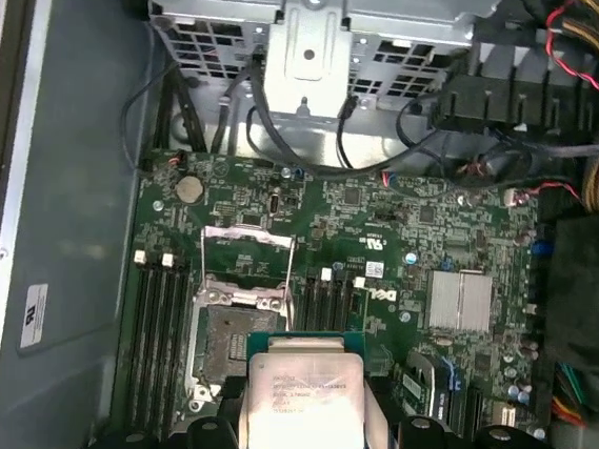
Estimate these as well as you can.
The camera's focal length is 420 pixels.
Relative to the camera, is the spot at pixel 6,170 farther off than the spot at pixel 531,169? (yes/no) No
Between the spot at pixel 6,170 and the spot at pixel 107,444, how far is it? Use inches. 4.9
Tell me the distance from the viewpoint to the spot at pixel 304,429. Use inches. 5.8
Are the camera and the spot at pixel 365,420 separated by more than 3 in? (yes/no) Yes
What's the camera's distance to the spot at pixel 379,26? Use inches. 9.8
depth from camera for the spot at pixel 584,302
Use inches. 10.2
Along the viewing direction, how far away is the spot at pixel 107,444? Use inches. 3.9
